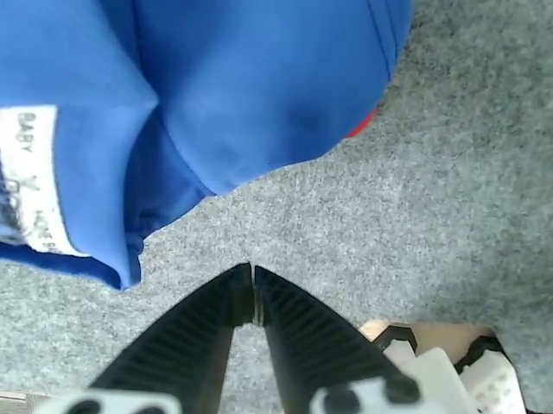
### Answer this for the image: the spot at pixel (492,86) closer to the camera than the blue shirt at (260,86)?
No

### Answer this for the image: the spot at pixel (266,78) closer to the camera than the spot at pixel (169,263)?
Yes

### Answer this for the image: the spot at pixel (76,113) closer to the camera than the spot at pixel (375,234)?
Yes

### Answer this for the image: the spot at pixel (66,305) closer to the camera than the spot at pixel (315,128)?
No

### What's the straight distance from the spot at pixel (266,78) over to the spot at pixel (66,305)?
Approx. 18.9 centimeters

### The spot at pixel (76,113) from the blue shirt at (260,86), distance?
Approx. 5.8 centimeters

